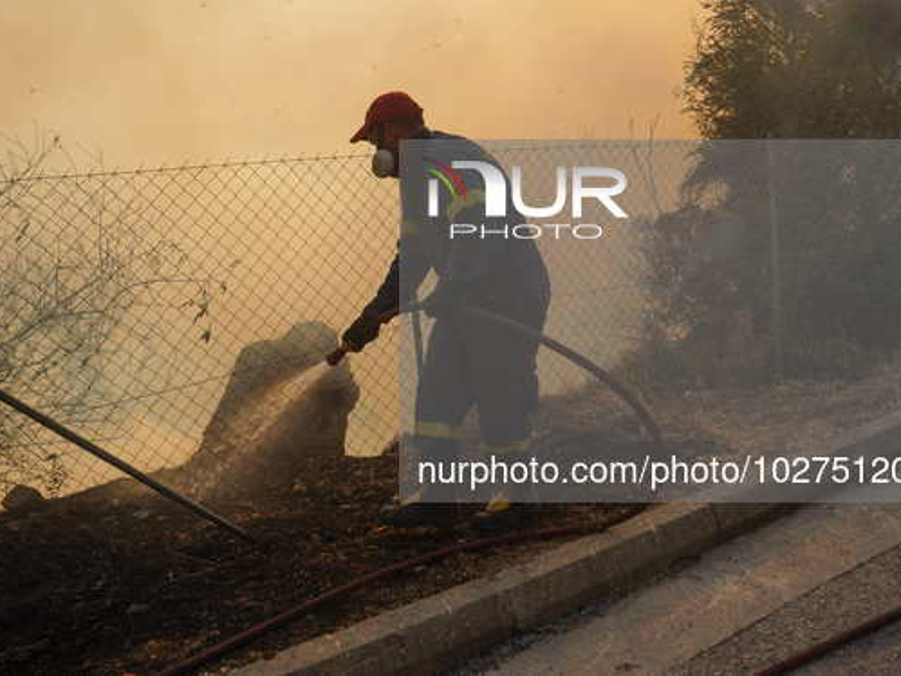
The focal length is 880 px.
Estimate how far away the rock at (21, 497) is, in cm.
475.0
